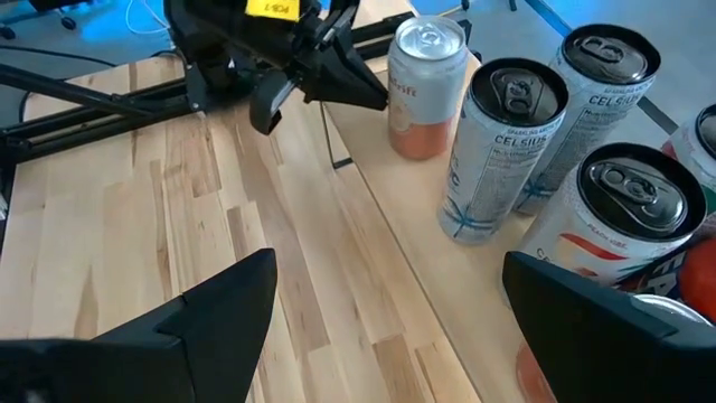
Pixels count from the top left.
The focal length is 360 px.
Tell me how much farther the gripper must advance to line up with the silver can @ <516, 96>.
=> 115 mm
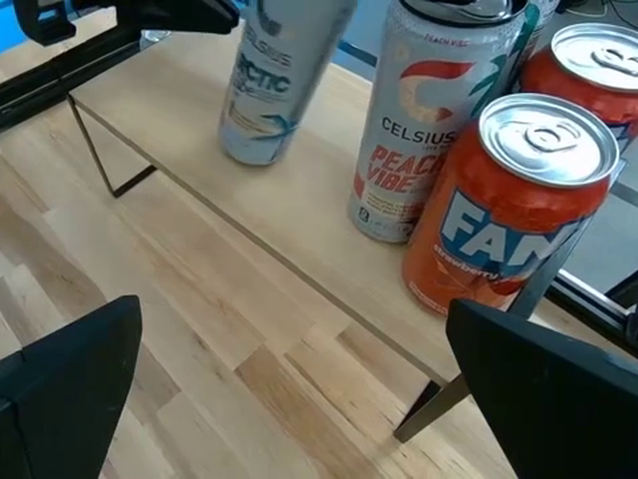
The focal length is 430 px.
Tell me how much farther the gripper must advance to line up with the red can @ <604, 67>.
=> 121 mm
